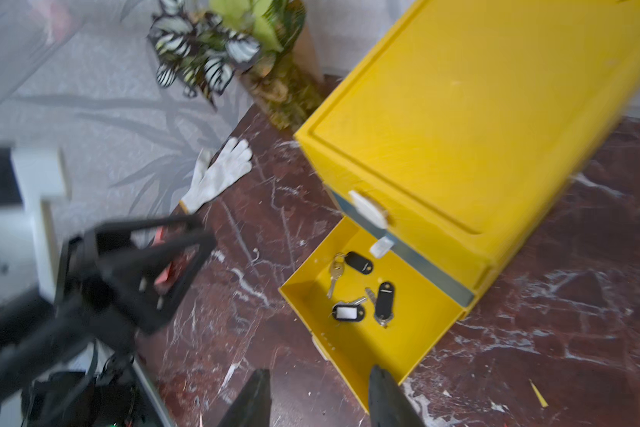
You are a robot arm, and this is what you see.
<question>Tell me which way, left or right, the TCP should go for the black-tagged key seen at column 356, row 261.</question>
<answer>Confirmed: right.</answer>
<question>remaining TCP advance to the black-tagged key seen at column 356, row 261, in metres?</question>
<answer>0.279 metres or so.</answer>
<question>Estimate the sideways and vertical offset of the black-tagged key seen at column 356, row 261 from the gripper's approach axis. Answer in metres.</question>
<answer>The gripper should go 0.056 metres to the right and 0.130 metres down.</answer>
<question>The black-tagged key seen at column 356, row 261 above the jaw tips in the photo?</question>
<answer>Yes.</answer>
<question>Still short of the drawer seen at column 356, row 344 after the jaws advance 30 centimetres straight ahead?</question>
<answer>no</answer>
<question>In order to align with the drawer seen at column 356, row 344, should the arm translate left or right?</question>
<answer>Easy: right.</answer>
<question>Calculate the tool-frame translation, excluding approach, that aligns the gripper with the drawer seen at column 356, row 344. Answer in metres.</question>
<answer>The in-plane displacement from the gripper axis to the drawer seen at column 356, row 344 amounts to 0.051 metres to the right and 0.205 metres down.</answer>
